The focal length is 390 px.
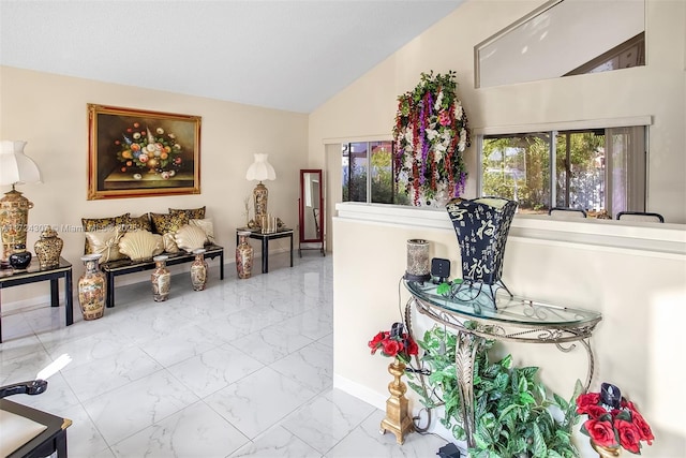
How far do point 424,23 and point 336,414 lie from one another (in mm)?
5260

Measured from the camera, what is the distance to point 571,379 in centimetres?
168

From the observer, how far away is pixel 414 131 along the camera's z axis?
537 centimetres

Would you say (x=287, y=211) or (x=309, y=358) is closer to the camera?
(x=309, y=358)

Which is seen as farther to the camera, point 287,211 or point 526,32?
point 287,211

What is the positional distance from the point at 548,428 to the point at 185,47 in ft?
16.1

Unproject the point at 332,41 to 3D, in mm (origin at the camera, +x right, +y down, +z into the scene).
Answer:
(-137, -2517, 5180)

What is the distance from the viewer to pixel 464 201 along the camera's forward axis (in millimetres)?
1781

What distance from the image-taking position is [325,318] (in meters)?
4.08

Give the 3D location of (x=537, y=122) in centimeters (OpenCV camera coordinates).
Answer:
(248, -136, 493)

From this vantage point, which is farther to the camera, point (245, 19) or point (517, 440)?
point (245, 19)

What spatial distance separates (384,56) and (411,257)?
16.6ft

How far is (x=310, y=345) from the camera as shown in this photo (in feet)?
11.1

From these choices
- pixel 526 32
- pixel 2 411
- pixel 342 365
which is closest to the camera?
pixel 2 411

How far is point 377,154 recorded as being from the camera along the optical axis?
22.4 feet

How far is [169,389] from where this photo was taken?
8.80ft

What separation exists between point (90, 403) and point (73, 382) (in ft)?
1.30

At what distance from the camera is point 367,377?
98.1 inches

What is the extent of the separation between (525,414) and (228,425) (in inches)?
64.6

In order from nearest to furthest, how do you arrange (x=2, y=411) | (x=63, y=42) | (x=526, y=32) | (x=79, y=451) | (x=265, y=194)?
(x=2, y=411)
(x=79, y=451)
(x=63, y=42)
(x=526, y=32)
(x=265, y=194)

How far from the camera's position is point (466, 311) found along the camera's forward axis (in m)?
1.57

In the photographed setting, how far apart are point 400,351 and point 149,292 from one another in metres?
3.98

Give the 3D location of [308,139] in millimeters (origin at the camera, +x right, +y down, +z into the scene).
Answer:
(-687, -1755, 7613)
